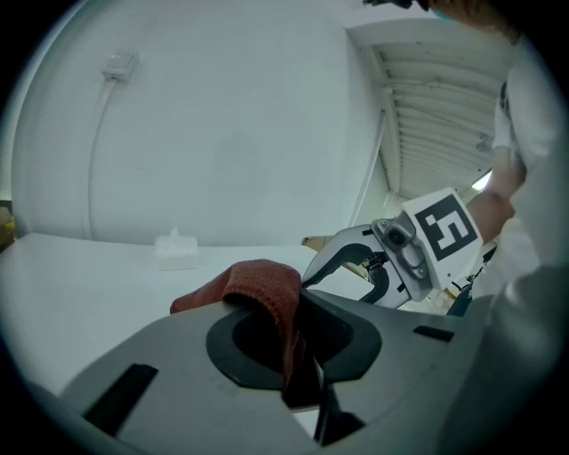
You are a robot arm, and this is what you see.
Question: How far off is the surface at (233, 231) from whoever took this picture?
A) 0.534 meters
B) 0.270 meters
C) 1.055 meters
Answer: A) 0.534 meters

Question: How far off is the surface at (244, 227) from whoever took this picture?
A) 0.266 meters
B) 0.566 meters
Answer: B) 0.566 meters

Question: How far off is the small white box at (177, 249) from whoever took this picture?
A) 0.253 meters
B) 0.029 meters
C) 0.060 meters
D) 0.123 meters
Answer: A) 0.253 meters

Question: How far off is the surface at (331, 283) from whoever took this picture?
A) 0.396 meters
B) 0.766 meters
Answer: A) 0.396 meters

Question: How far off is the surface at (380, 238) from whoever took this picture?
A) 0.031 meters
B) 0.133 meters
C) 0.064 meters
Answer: B) 0.133 meters

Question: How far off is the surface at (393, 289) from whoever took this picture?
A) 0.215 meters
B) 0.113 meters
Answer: B) 0.113 meters

